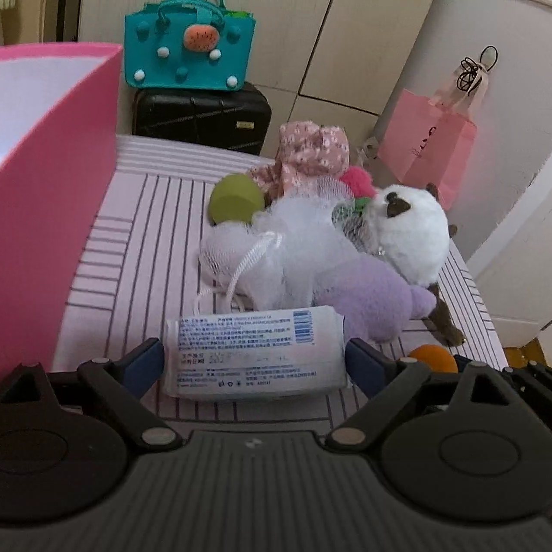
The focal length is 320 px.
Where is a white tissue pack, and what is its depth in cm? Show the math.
Location: (256, 351)
Edge pixels: (250, 311), (256, 398)
Apparent size = sqrt((256 - 250)^2 + (398 - 311)^2) = 87 px
True size: about 3.8 cm
Depth = focal length * true size / apparent size = 320 * 3.8 / 87 = 14.0 cm
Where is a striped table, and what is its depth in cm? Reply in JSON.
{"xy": [144, 243], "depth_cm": 20.7}
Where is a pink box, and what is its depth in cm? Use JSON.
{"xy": [31, 225], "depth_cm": 10.5}
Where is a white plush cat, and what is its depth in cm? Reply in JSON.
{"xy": [412, 234], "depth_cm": 21.3}
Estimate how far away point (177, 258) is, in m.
0.206
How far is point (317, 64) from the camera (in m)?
0.838
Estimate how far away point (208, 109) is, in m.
0.695
